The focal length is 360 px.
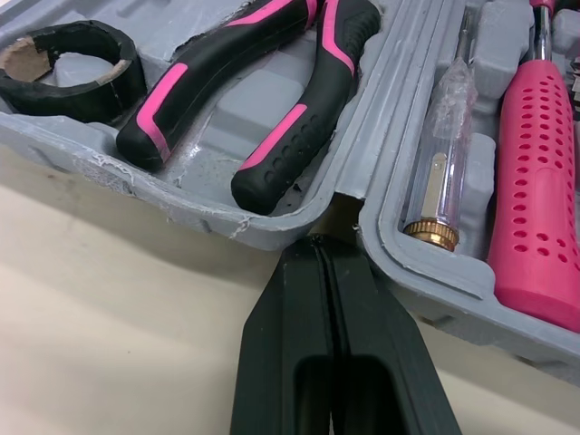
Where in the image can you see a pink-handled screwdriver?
(534, 180)

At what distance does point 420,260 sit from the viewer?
0.260ft

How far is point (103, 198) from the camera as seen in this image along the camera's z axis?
0.344 ft

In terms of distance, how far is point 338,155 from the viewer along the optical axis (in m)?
0.095

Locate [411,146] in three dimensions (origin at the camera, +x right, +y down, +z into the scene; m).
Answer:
(0.035, -0.021, 0.100)

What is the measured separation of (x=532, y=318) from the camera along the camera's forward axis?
7.4 cm

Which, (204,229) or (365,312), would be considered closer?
(365,312)

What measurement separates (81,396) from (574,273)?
11.8 cm

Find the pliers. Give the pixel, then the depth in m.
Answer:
(312, 116), 0.097 m

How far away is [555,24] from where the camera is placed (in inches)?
5.81

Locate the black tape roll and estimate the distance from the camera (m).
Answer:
(68, 68), 0.107 m

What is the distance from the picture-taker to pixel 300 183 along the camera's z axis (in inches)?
3.80

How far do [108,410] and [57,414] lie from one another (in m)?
0.011

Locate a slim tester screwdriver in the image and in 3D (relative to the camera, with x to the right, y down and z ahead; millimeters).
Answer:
(439,153), at (44, -19, 103)

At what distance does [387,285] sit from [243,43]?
9.2 cm

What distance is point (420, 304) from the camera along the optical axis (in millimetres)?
80

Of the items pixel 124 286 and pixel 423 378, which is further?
pixel 124 286

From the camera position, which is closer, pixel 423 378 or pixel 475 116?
pixel 423 378

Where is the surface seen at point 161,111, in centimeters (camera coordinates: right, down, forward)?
(-3.4, -2.9, 9.5)

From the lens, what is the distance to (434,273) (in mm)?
77

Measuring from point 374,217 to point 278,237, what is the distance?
2.3 cm
